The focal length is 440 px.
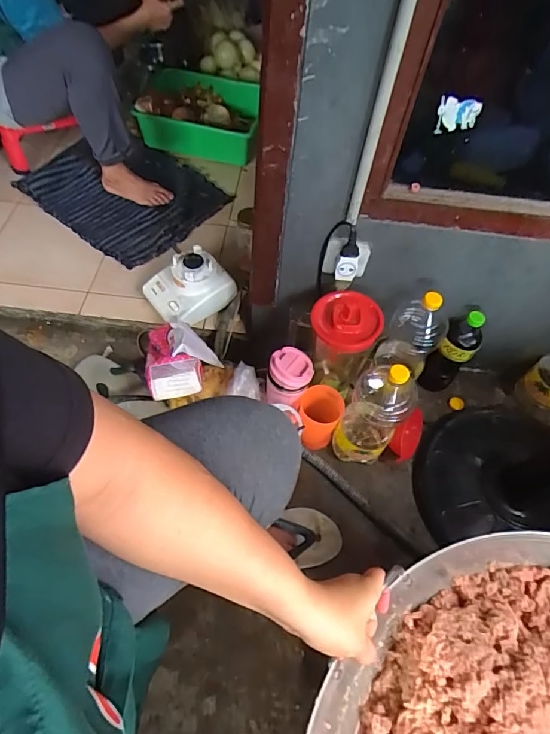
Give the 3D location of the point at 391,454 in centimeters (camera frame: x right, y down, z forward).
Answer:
(24.3, 18.2, 92.7)

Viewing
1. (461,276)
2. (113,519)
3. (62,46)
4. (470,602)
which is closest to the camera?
(113,519)

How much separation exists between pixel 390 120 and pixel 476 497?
68.2 centimetres

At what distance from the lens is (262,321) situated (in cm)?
97.1

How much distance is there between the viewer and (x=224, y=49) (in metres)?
1.269

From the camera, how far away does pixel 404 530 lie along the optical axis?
848mm

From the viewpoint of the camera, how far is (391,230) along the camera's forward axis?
736mm

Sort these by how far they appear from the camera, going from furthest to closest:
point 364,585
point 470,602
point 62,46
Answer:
point 62,46
point 470,602
point 364,585

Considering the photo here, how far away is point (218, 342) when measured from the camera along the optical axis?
3.387 feet

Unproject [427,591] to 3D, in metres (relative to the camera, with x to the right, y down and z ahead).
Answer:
(0.194, 0.285, 0.562)

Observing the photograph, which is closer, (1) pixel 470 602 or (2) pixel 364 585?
(2) pixel 364 585

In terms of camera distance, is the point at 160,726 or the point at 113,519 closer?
the point at 113,519

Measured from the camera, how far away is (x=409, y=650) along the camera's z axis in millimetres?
543

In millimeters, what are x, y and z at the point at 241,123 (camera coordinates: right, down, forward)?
(-93, -672, 1226)

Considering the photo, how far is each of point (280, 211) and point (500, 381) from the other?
2.199 ft

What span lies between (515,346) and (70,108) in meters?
1.112

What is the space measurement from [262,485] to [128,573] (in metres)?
0.143

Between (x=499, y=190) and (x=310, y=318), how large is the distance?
366 millimetres

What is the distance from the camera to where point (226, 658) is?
2.375ft

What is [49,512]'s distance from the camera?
0.246 meters

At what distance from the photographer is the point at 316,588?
40.6 cm

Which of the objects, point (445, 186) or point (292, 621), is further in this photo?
point (445, 186)

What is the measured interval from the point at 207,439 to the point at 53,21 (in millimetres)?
980
